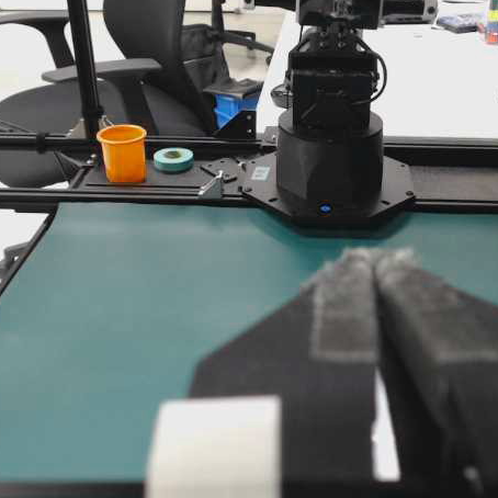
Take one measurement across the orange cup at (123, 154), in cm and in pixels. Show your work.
Physical span: about 5.1 cm
Edges: (102, 154), (145, 154)
Span in the image = 145 - 102 = 43 px
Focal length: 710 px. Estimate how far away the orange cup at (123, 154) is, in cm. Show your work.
Distance = focal length * physical span / span in the image = 710 * 5.1 / 43 = 84.2 cm
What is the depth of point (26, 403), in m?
0.541
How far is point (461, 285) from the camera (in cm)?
70.1
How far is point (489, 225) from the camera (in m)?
0.811
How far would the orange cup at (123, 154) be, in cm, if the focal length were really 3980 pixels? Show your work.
Distance = focal length * physical span / span in the image = 3980 * 5.1 / 43 = 472.0 cm
